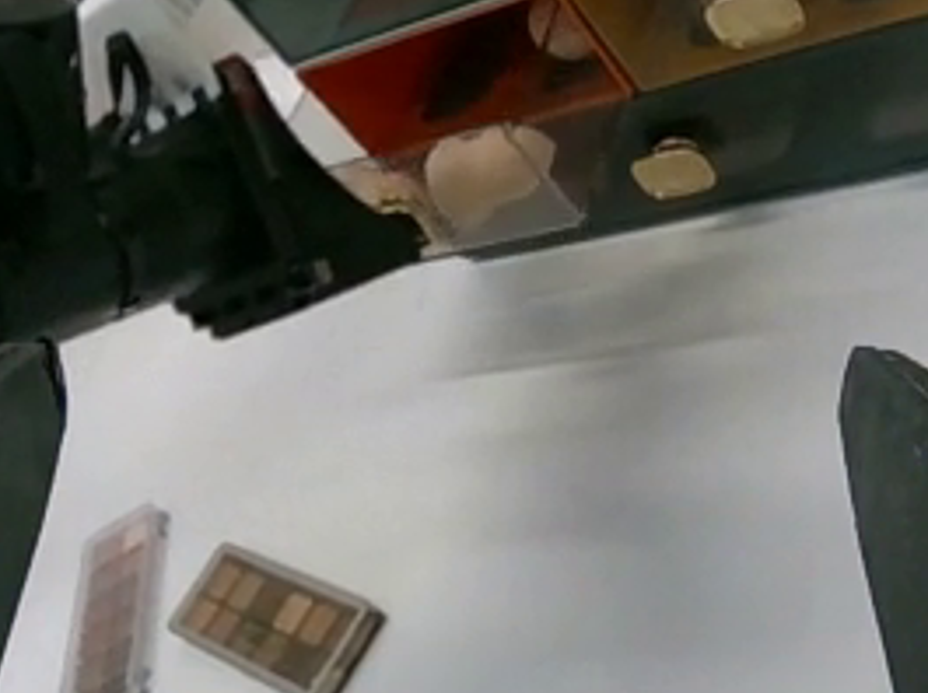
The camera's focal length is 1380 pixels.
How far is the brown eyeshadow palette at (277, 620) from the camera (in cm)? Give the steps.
Real span ≈ 5.1 cm
Opposite edges: (248, 674), (302, 575)
Span in the image = √((302 - 248)² + (674 - 575)²) = 113 px
Depth = focal length · real span / span in the image = 1380 · 5.1 / 113 = 62.3 cm
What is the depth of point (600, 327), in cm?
67.3
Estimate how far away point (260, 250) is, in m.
0.512
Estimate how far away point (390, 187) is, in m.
0.604
